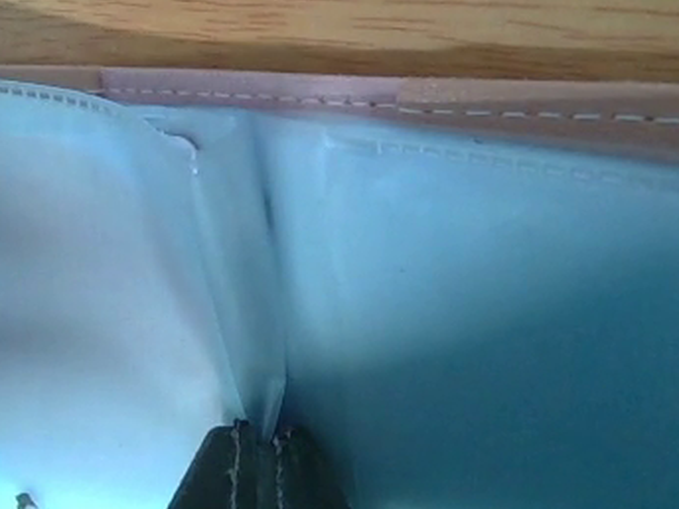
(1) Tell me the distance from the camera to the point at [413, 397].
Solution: 3.4 inches.
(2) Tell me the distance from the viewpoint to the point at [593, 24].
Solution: It's roughly 2.6 inches from the lens.
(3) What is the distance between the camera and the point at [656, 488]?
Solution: Its depth is about 3.0 inches.
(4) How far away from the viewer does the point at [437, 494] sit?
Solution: I'd say 3.5 inches.
